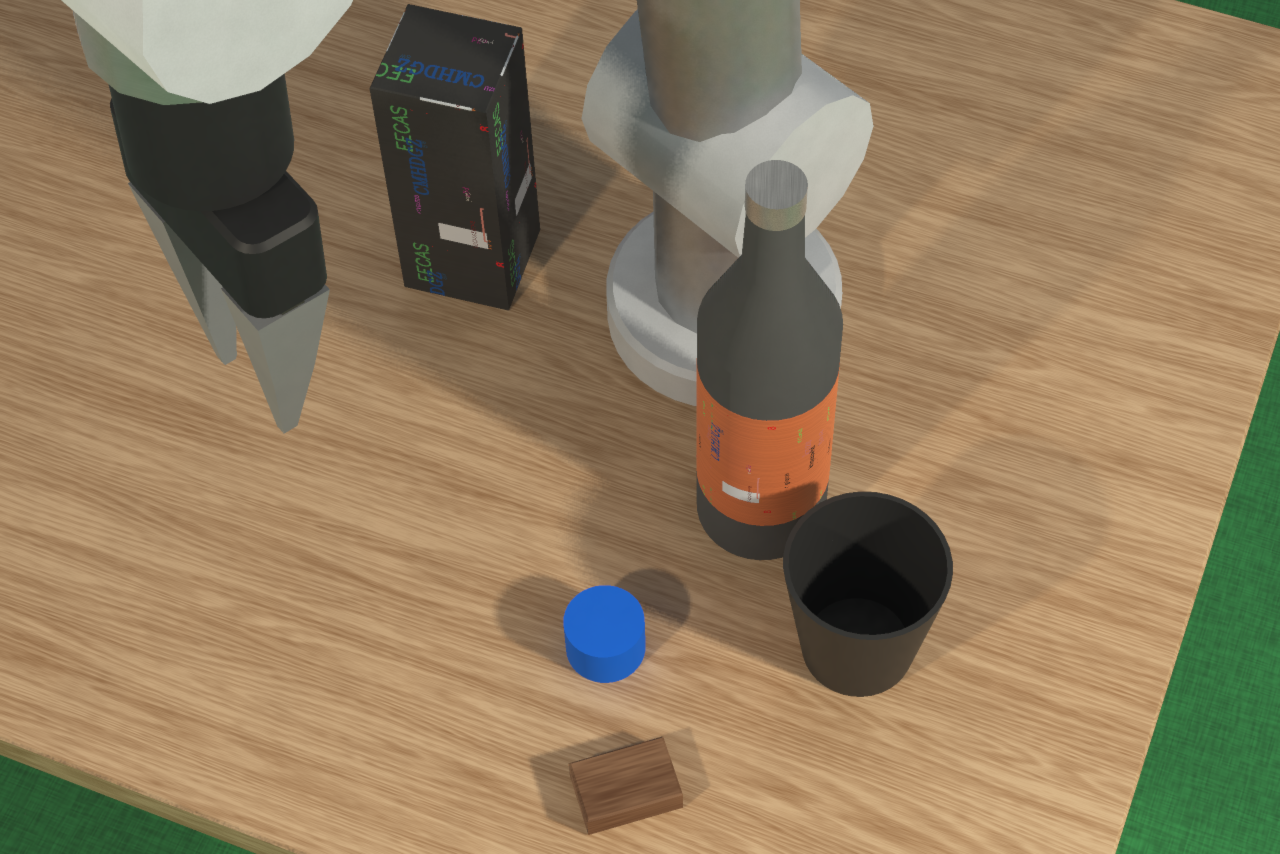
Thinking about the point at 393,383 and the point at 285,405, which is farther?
the point at 393,383

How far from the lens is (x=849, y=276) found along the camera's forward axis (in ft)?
4.836

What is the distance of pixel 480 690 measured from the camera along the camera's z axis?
52.21 inches

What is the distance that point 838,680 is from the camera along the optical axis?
1301mm

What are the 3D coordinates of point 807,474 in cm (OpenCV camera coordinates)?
(9.2, 2.6, 130.0)

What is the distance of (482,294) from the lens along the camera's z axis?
1.457 metres

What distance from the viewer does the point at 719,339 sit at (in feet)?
3.971

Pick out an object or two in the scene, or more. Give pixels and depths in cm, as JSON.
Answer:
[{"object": "cup", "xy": [865, 588], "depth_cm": 134.0}, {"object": "bottle", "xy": [766, 376], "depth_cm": 120.8}]

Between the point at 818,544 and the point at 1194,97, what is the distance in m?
0.458

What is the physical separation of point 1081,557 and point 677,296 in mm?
279

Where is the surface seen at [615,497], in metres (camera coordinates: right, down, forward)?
(-0.014, 0.041, 1.392)

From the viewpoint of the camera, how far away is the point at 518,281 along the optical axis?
1471 millimetres

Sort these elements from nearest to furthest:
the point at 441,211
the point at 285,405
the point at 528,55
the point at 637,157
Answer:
the point at 285,405 < the point at 637,157 < the point at 441,211 < the point at 528,55

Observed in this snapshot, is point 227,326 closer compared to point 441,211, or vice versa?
point 227,326

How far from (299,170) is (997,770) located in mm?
593

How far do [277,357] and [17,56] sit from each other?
25.57 inches

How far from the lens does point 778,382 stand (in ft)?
3.970

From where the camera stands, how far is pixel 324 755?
130.7cm
